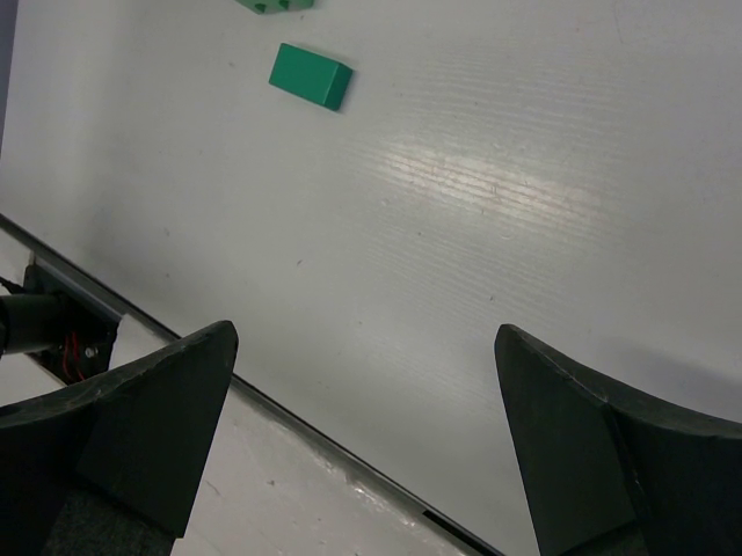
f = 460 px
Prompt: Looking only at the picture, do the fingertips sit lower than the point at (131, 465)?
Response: no

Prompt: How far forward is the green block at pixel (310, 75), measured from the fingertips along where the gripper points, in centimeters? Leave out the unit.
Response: 22.0

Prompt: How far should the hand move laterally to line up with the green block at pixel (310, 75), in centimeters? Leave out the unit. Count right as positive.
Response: -4.4

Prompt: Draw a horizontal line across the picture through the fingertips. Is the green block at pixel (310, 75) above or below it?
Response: above

